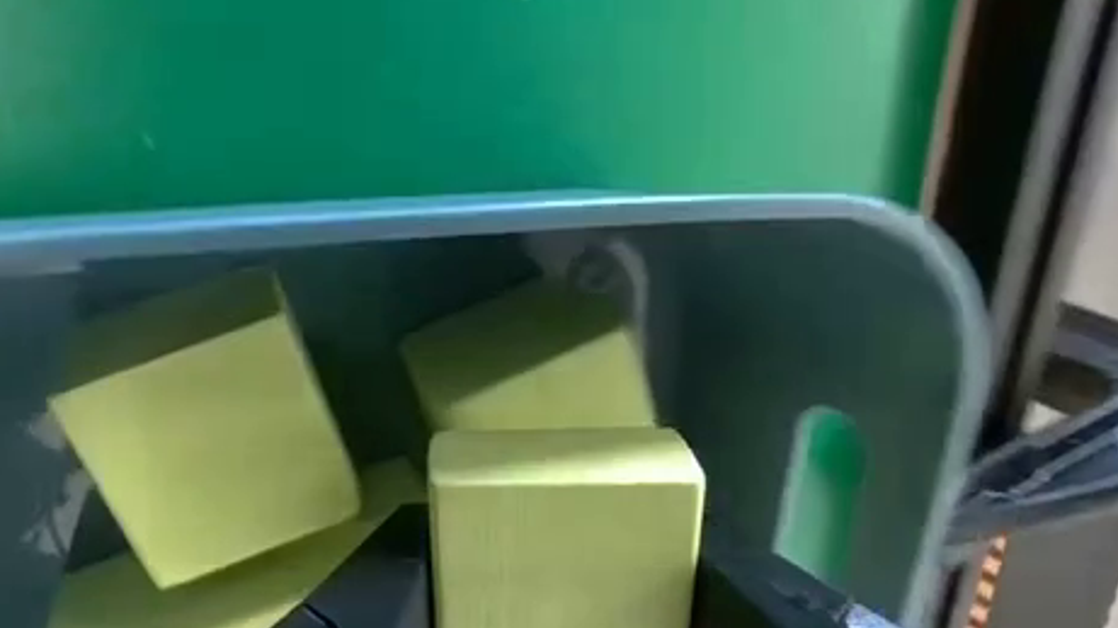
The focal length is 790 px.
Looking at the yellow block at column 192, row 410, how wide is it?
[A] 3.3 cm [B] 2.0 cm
A
